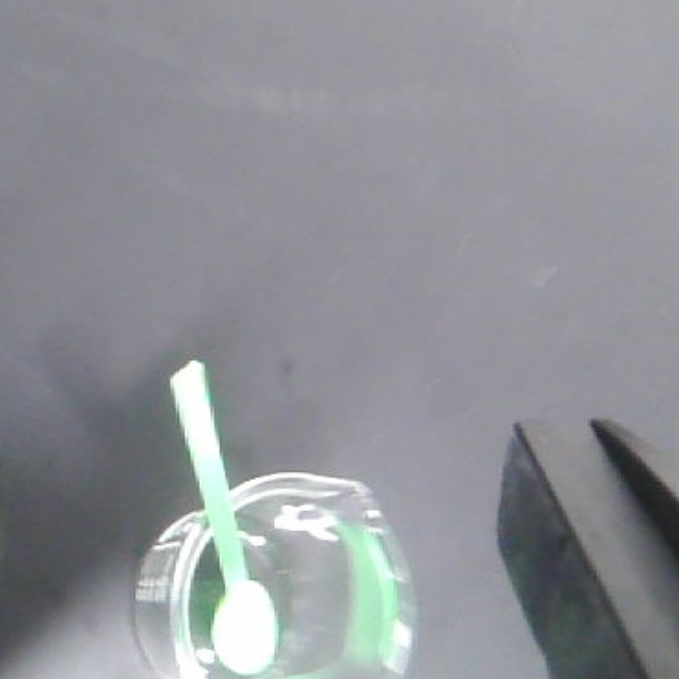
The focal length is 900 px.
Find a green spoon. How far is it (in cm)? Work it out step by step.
Location: (246, 628)
Endpoints: (202, 365), (252, 674)
Size in the image = sqrt((252 - 202)^2 + (674 - 365)^2) = 313 px
True size: about 7.9 cm
Distance = focal length * true size / size in the image = 900 * 7.9 / 313 = 22.7 cm
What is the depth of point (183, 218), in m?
0.258
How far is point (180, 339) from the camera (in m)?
0.245
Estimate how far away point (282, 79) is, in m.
0.285
